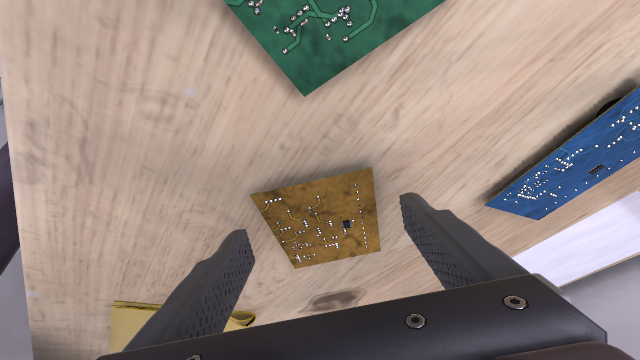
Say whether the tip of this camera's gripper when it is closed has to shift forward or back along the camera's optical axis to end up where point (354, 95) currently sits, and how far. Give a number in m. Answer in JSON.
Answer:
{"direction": "back", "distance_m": 0.027}

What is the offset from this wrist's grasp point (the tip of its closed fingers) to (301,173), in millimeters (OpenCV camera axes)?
(-15, -35, 11)

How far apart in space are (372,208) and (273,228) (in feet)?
0.245

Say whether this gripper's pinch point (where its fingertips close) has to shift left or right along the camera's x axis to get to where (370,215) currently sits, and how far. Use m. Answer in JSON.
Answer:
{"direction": "right", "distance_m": 0.035}

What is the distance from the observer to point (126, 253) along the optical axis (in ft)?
0.778

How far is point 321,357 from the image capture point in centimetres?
5.8

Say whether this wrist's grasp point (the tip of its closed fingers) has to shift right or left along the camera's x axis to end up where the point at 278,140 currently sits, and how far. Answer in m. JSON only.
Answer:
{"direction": "left", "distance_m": 0.028}

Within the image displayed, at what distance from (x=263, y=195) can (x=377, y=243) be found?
0.115 meters

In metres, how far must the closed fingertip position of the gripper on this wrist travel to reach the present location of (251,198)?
0.059

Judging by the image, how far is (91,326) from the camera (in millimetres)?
334

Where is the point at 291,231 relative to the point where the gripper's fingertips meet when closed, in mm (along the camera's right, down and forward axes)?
(-25, 8, 39)

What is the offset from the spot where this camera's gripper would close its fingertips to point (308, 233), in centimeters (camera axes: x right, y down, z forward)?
(-1.2, 1.1, 4.4)

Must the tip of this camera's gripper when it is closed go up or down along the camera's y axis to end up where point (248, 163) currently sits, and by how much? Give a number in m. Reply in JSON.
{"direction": "up", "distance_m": 0.041}

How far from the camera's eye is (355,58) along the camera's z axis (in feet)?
0.425

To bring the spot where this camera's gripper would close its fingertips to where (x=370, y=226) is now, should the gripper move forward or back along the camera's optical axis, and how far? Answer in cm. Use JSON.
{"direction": "forward", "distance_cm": 4.7}

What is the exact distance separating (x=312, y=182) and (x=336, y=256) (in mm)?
102

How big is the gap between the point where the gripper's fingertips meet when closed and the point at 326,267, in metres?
0.128

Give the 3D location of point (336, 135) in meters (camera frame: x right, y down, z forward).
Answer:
(0.010, -0.027, 0.174)

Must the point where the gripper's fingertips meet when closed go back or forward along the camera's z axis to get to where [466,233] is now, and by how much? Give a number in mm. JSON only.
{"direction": "back", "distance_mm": 70}

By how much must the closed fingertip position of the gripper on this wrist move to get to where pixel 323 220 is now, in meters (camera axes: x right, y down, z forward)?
(-0.001, -0.001, 0.034)
